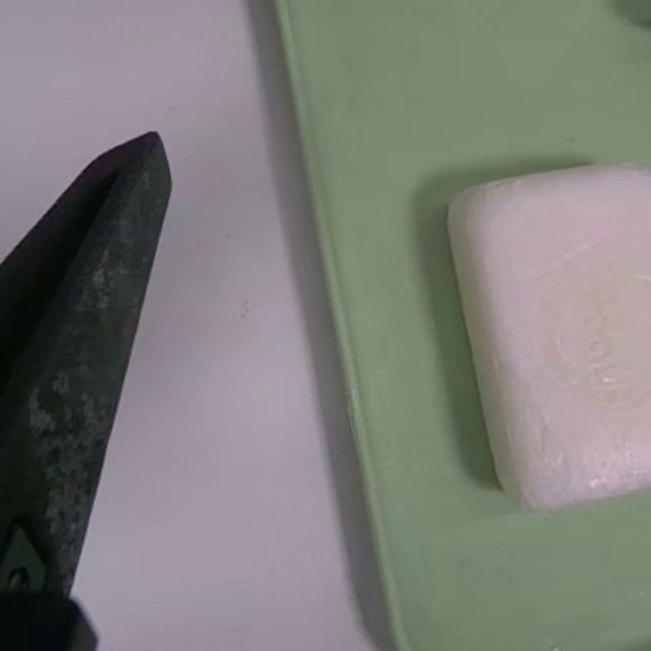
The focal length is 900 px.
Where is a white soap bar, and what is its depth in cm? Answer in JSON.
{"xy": [569, 244], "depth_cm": 23.8}
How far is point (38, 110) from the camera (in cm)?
24.5
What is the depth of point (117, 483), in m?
0.231
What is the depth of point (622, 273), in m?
0.239
